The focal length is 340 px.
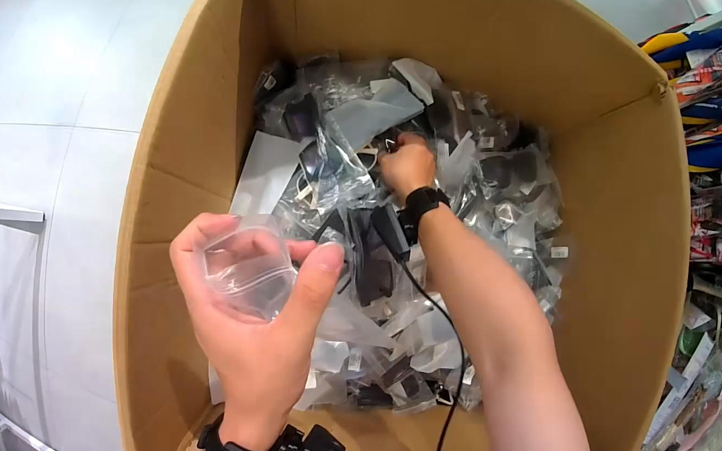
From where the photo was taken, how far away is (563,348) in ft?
1.724

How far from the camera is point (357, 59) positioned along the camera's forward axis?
0.512m

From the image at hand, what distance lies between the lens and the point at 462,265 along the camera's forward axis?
30.6 cm

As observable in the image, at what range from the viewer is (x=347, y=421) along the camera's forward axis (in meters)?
0.490

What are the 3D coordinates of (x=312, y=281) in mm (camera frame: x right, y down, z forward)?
(-24, 28, 166)

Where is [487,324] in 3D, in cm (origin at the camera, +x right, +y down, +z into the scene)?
(10.8, 8.3, 26.3)

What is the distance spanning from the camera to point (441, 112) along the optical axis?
0.524m

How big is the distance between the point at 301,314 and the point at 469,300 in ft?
0.587

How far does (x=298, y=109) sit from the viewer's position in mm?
480

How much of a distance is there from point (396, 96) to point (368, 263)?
0.257 m

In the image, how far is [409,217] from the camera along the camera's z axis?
40.3cm

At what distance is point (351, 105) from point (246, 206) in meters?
0.213

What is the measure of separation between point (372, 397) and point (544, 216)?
1.614ft

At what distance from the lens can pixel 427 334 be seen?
51.0 centimetres

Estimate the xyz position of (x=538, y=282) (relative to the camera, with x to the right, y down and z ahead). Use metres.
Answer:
(0.335, 0.102, 0.565)

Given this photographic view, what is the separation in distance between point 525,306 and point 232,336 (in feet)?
0.734

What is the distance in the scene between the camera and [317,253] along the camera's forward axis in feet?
0.562
